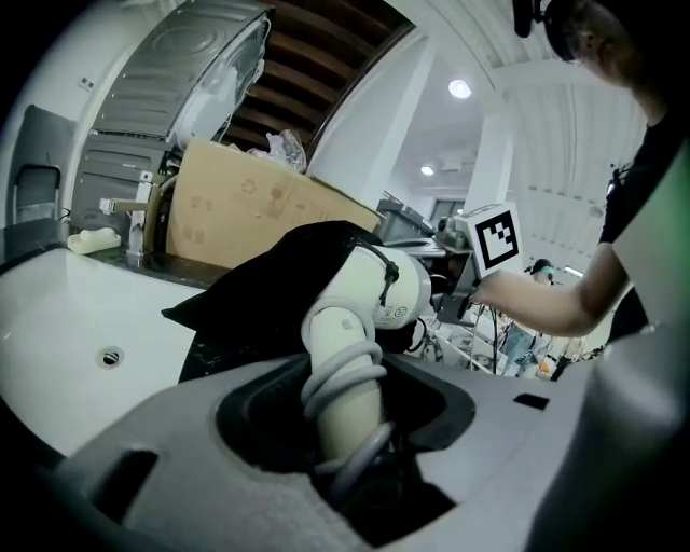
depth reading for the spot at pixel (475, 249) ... 147 mm
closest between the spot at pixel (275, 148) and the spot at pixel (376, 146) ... The spot at pixel (275, 148)
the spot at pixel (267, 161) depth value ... 289 mm
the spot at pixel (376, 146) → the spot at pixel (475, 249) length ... 777 mm
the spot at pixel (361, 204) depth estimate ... 408 mm
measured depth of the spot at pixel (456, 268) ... 170 mm
